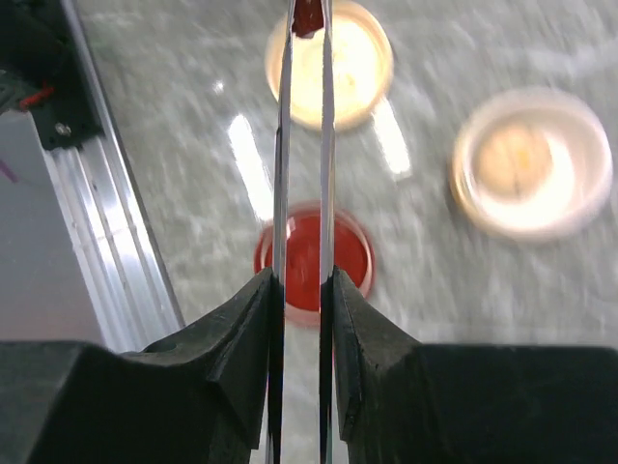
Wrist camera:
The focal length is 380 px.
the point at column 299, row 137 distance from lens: 379 mm
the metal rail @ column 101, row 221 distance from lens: 412 mm
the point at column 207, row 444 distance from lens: 67 mm
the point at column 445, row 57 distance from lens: 357 mm
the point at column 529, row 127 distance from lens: 314 mm
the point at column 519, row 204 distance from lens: 324 mm
